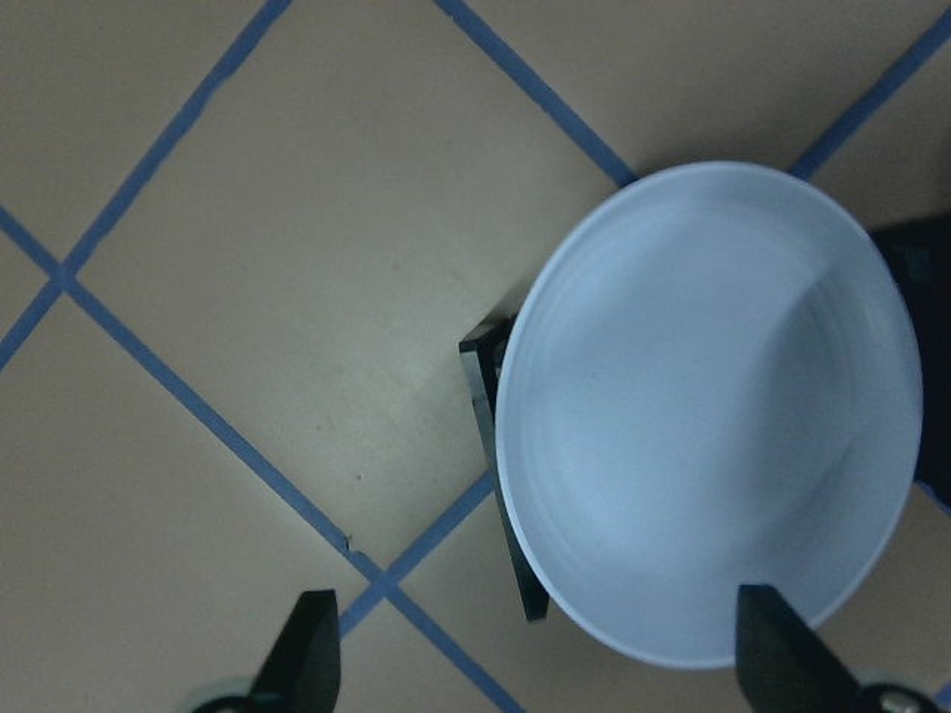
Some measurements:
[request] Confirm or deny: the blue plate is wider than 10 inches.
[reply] nope
